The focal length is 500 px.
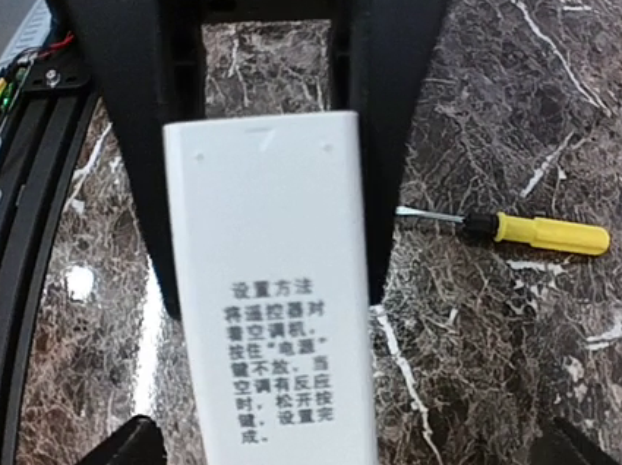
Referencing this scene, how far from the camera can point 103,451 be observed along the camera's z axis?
0.273 feet

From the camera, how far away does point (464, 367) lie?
0.880 feet

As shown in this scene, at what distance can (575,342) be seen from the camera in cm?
27.1

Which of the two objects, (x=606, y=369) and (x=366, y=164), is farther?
(x=606, y=369)

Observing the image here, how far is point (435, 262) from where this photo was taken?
0.989ft

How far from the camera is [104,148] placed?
351 millimetres

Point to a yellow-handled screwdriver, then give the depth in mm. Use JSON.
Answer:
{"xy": [537, 233], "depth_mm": 293}

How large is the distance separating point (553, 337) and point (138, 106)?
27.5 cm

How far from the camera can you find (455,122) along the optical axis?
1.170ft

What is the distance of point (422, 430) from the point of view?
25.3cm

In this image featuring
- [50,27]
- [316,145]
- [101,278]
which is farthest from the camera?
[50,27]

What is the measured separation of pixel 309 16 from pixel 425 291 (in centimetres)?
20.2

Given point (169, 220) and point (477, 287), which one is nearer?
point (169, 220)

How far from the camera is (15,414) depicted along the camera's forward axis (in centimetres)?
25.6

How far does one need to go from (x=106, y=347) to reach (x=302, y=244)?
0.25 m

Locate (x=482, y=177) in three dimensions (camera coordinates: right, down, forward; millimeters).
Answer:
(118, -37, 331)

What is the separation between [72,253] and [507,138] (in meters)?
0.32

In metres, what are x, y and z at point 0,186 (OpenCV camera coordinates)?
(-0.239, -0.031, 0.335)
